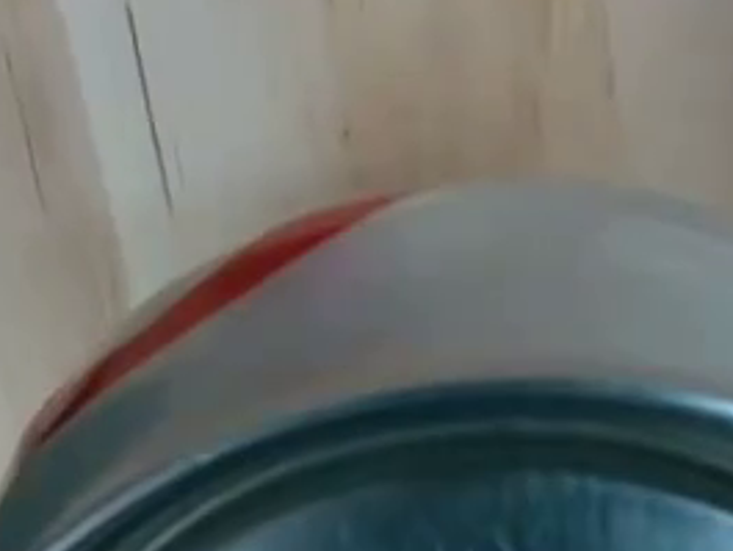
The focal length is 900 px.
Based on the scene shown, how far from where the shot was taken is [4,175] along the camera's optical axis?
16.3 centimetres

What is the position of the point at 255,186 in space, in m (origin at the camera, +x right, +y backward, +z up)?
(-0.019, -0.157, 0.015)

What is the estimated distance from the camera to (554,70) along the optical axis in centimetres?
14.8

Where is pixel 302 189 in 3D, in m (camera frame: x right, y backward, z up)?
(-0.011, -0.156, 0.015)

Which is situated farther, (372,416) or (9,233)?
(9,233)

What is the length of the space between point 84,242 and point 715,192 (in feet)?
0.358

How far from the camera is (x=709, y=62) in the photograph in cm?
14.4

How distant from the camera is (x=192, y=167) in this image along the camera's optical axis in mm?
158

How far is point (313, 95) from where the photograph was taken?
0.153 metres

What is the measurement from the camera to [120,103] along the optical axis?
158mm

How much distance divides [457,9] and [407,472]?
11.2cm

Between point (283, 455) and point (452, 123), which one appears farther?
point (452, 123)

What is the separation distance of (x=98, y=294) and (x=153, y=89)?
0.038 meters

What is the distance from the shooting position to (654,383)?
0.158 ft

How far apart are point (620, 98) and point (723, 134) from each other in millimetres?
18

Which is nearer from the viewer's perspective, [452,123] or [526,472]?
[526,472]

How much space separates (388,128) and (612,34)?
3.9 centimetres

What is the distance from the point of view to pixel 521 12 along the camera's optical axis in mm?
147

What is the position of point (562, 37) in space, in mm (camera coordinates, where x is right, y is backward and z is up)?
(32, -147, 38)

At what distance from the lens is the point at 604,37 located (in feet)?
0.478
